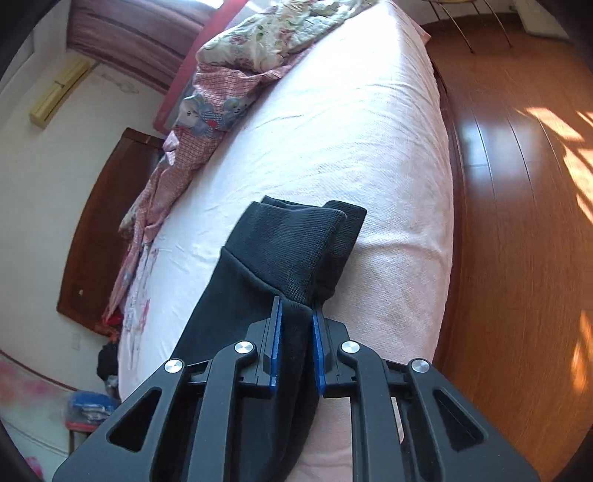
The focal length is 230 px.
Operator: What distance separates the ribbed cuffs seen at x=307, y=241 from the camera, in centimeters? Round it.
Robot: 13 centimeters.
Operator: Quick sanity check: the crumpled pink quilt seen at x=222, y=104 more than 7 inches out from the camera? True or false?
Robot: true
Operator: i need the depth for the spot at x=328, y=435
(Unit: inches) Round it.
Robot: About 5 inches.
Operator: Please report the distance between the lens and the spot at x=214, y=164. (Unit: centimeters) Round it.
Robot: It's 45 centimeters away.
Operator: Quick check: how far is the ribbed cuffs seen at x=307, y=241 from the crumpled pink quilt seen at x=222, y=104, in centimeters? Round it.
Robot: Roughly 46 centimeters.
